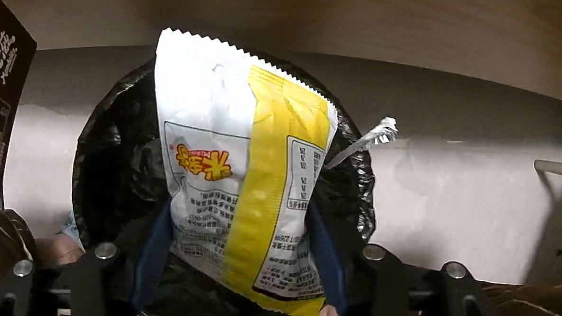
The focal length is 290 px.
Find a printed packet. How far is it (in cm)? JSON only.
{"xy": [247, 137], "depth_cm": 9.2}
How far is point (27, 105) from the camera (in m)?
0.55
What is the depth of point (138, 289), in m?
0.07
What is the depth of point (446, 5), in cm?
12.9
